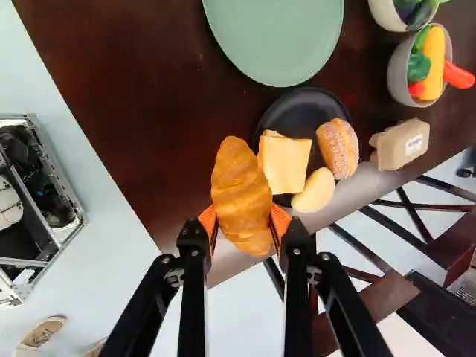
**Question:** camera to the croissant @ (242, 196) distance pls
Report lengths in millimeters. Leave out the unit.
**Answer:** 164

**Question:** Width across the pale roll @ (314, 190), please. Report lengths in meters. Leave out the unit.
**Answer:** 0.061

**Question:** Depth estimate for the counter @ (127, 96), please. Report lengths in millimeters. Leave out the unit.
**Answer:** 261

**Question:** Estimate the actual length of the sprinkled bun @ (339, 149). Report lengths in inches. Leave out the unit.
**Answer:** 4.8

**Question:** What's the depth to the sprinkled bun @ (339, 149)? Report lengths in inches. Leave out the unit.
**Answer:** 13.9

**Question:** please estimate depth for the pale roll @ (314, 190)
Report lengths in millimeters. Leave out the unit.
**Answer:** 373

